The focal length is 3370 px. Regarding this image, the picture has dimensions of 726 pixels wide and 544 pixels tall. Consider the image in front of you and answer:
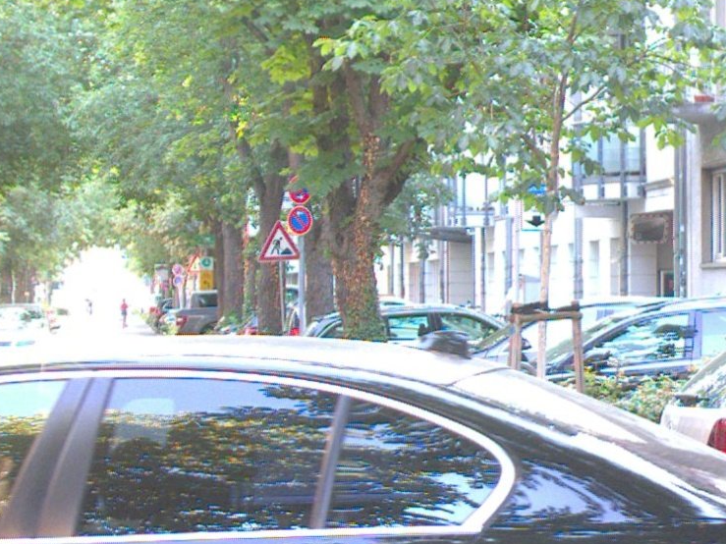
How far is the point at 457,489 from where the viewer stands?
8.05 metres

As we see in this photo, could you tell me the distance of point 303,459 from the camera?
7708 millimetres

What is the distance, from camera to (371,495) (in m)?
7.88

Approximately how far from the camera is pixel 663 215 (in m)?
57.3

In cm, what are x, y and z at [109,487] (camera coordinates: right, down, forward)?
(-61, 51, 811)

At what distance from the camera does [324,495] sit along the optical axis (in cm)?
785

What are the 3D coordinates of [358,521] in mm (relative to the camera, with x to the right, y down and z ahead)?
(-13, 689, 9321)

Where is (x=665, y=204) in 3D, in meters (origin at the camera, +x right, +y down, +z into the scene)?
(5.19, -1.15, 57.61)

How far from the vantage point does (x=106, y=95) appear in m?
79.6

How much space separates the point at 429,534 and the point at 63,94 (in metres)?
69.5

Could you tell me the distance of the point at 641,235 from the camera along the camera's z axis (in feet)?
198

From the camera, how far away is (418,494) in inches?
310

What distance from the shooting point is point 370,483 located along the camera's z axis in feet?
25.6
